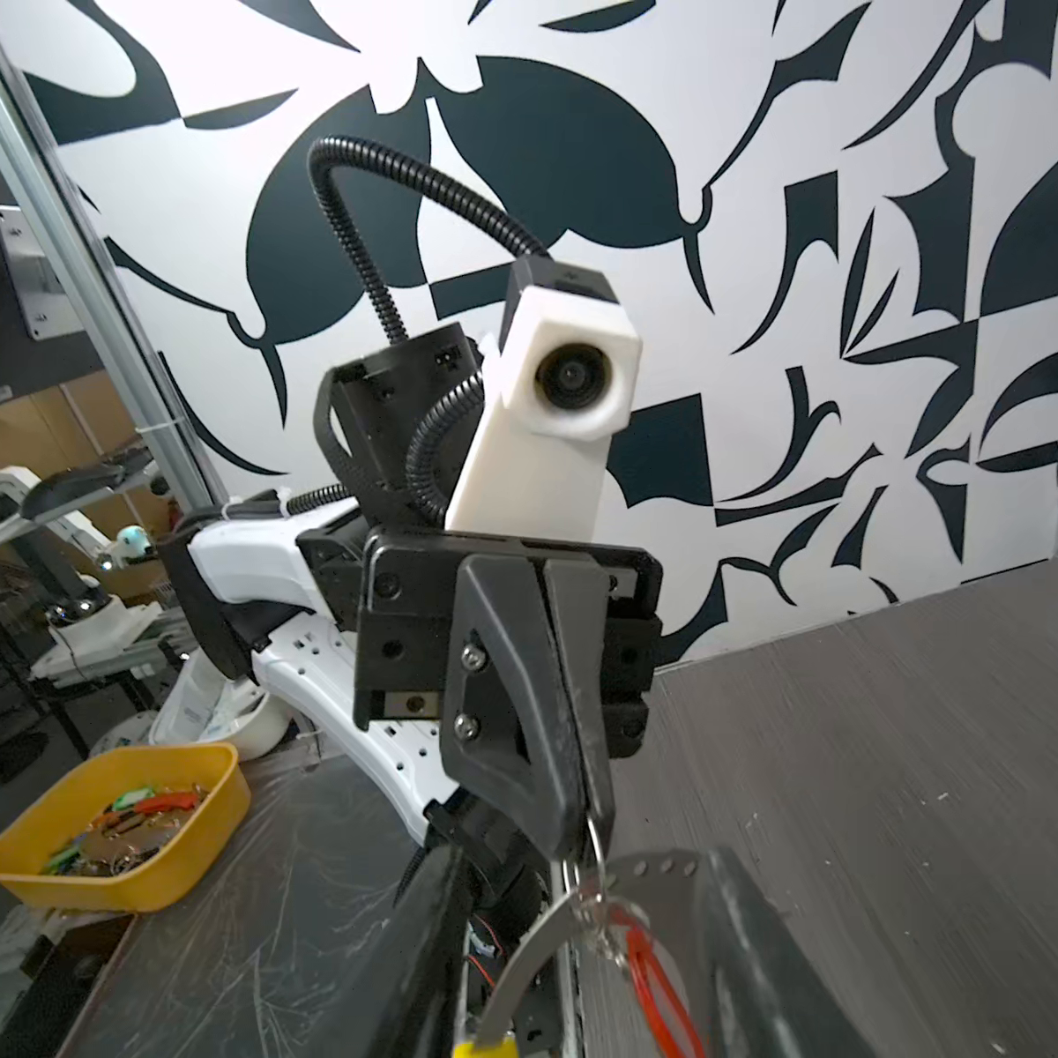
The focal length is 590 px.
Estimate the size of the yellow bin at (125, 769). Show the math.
Physical size: about 25.4 cm
Edge pixels: (1, 834), (237, 825)
Size in pixels = sqrt((237 - 1)^2 + (834 - 825)^2) = 236 px
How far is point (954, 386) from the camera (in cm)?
70.6
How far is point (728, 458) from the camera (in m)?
0.709
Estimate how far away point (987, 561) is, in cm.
80.9
